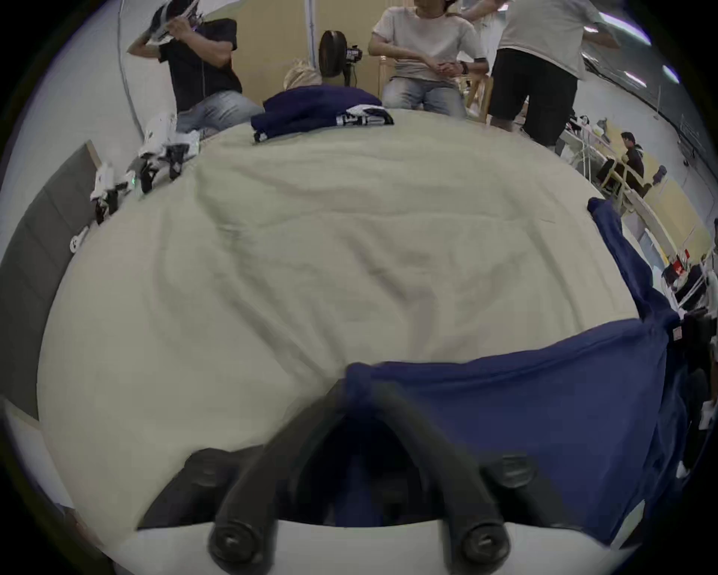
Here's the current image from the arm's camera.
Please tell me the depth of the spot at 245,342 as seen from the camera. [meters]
It's roughly 0.13 m from the lens.

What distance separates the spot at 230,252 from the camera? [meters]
Roughly 0.17 m.

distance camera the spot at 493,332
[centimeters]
Depth: 12 cm.

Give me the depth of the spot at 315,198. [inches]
Close to 8 in.

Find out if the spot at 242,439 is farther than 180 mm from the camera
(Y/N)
N

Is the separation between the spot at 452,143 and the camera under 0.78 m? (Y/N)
Y

